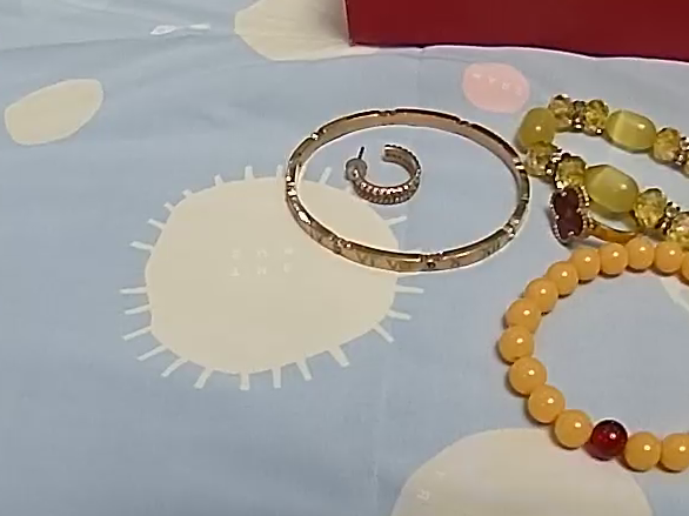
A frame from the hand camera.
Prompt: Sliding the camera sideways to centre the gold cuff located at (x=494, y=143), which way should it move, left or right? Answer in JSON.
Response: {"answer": "right"}

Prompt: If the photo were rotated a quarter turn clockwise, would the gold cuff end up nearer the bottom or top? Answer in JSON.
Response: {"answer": "bottom"}

